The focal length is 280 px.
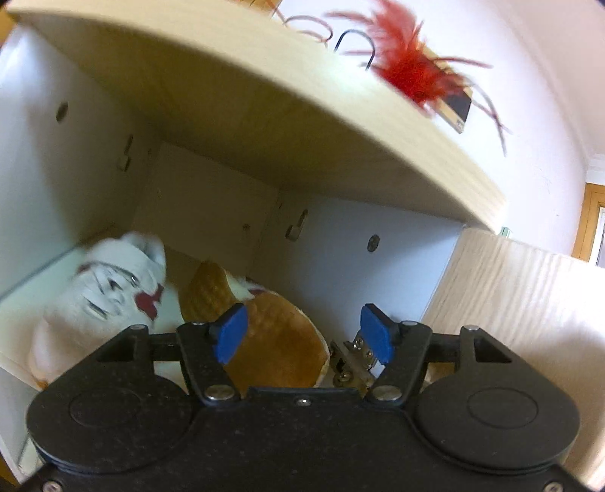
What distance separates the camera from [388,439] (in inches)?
1.72

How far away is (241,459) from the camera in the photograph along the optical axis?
3.8cm

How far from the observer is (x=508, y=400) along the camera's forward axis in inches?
1.82

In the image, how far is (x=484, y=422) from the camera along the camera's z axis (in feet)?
0.138

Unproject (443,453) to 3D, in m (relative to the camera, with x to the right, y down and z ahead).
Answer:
(0.026, 0.039, 0.038)

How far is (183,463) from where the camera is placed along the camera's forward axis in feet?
0.114

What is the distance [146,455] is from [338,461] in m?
0.035

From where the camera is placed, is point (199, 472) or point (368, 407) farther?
point (368, 407)

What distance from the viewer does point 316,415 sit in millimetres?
52

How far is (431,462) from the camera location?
0.036 metres

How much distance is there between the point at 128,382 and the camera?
53 millimetres

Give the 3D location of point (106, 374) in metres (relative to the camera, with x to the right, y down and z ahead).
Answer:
(-0.052, 0.033, 0.053)

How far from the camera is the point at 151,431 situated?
0.040 metres

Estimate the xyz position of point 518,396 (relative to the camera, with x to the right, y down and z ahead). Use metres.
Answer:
(0.051, 0.036, 0.047)

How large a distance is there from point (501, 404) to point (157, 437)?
0.243ft

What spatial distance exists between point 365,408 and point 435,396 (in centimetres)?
1.7

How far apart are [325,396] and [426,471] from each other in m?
0.029

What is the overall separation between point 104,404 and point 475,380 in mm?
89

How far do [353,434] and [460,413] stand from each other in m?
0.024
